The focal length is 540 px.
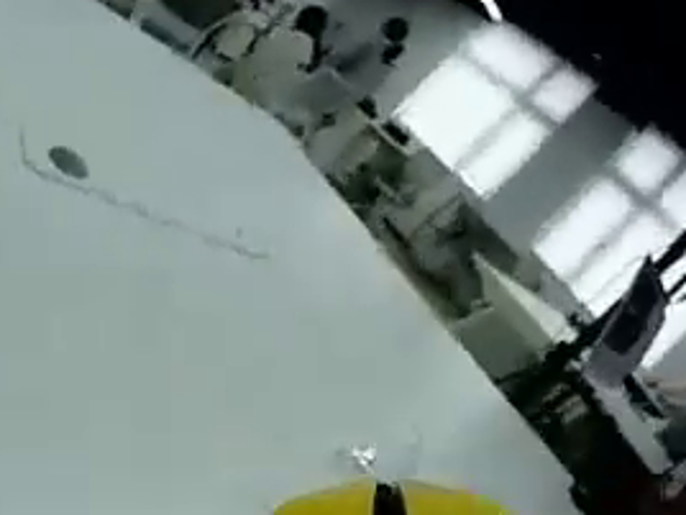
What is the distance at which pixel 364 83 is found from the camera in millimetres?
3620

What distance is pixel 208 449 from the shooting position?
11.53 inches

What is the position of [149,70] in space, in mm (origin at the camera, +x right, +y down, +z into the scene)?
(-301, -281, 761)

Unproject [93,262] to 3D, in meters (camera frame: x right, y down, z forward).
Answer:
(-0.168, 0.005, 0.338)

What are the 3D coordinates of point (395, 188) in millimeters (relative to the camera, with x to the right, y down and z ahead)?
(472, -624, 4864)

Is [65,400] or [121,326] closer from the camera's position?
[65,400]

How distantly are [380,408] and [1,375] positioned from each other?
352mm

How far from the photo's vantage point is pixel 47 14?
58.5cm

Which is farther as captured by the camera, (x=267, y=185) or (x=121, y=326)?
(x=267, y=185)

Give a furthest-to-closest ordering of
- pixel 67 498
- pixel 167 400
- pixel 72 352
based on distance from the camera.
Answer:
pixel 167 400 → pixel 72 352 → pixel 67 498

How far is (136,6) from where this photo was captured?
215.1 centimetres

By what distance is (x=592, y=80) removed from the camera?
4.832 m

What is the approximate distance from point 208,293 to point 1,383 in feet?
0.736

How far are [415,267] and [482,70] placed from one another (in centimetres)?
224.2

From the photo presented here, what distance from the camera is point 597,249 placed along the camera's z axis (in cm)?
453.6

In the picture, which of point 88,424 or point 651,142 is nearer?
point 88,424

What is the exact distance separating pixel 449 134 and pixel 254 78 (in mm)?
2906

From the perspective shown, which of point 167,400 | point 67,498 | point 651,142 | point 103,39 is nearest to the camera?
point 67,498

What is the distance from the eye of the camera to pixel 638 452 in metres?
0.754

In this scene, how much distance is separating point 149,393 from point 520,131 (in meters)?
5.297

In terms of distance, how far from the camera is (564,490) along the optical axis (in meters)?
0.677

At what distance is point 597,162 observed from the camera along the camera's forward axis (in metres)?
4.685

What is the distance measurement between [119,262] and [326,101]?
2.825 meters
